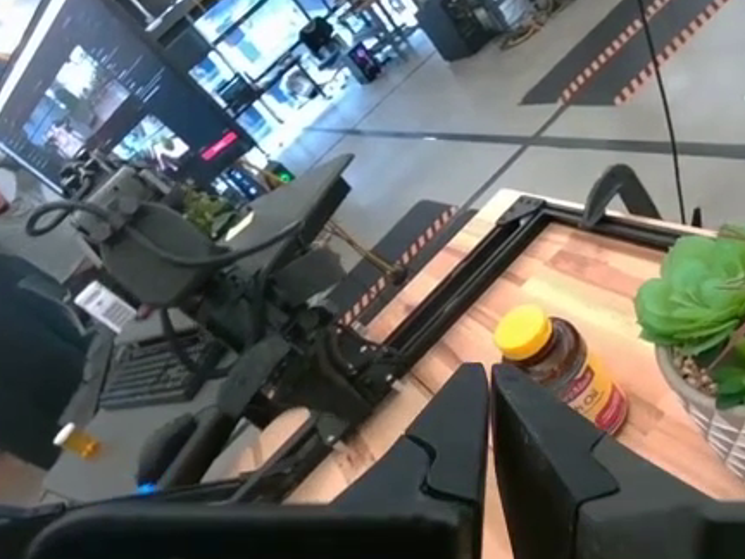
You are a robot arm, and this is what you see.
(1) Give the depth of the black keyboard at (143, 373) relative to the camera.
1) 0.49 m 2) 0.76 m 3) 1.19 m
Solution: 3
